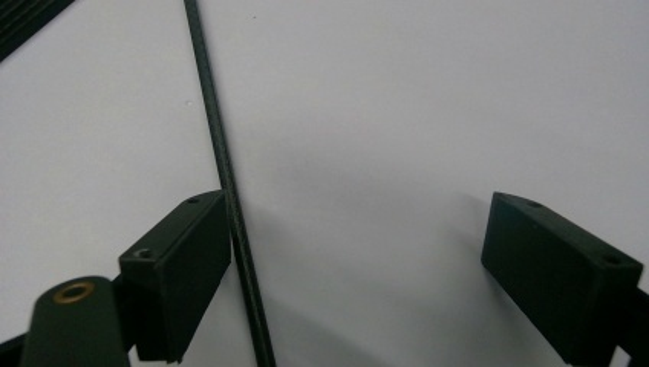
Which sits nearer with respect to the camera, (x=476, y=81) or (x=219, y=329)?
(x=219, y=329)

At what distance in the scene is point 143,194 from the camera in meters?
0.116

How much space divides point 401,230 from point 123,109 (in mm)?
117

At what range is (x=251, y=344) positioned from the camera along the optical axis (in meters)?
0.098

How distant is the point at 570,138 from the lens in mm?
125

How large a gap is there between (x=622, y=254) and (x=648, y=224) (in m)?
0.074

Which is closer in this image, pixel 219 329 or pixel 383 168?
pixel 219 329

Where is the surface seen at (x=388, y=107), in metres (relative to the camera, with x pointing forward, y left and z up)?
(0.131, -0.025, 0.030)

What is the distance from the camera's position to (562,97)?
0.132 metres

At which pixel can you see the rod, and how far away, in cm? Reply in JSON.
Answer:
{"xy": [222, 167], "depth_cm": 12.0}

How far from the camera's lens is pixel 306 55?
0.466ft

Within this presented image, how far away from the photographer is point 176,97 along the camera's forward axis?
13.4 cm

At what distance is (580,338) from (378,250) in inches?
2.20

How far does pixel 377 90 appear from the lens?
134 mm

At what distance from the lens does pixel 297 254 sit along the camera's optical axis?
0.352 feet

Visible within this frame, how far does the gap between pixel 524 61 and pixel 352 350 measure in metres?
0.133

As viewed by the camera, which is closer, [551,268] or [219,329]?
[551,268]

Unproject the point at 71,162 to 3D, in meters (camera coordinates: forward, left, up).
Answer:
(0.122, 0.093, 0.008)
